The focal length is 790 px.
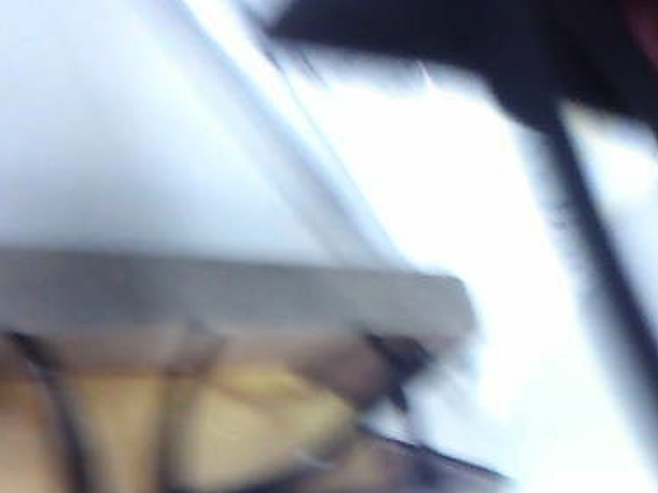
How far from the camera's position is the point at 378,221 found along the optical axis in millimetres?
242

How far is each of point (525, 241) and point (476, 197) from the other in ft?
0.079

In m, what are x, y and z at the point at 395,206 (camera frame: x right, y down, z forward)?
(0.020, -0.012, 0.244)

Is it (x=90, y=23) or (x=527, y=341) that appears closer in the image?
(x=90, y=23)

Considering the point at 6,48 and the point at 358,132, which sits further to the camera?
the point at 358,132

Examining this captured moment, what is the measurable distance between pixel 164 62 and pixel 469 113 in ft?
0.331

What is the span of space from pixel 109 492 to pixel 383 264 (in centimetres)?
10.0

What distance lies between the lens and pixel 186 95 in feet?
0.738

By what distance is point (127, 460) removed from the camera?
7.28 inches

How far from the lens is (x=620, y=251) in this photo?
29.7cm

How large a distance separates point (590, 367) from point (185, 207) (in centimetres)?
15.3

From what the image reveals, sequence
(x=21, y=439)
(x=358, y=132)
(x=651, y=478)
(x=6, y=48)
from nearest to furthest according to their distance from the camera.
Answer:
(x=21, y=439)
(x=6, y=48)
(x=358, y=132)
(x=651, y=478)

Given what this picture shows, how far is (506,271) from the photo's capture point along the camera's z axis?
0.846ft

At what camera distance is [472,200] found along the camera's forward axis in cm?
25.8

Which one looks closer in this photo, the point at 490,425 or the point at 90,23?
the point at 90,23

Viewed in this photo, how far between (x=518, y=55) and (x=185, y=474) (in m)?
0.125

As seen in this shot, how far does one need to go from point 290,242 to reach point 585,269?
0.118 meters

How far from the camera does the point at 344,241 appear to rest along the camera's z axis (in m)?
0.237

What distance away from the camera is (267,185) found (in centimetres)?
23.0

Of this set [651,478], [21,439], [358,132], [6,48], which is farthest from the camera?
[651,478]

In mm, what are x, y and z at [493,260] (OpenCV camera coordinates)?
(54, 4, 256)

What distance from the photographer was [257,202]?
22.6cm

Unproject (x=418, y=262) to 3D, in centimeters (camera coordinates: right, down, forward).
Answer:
(2.7, 0.5, 24.1)
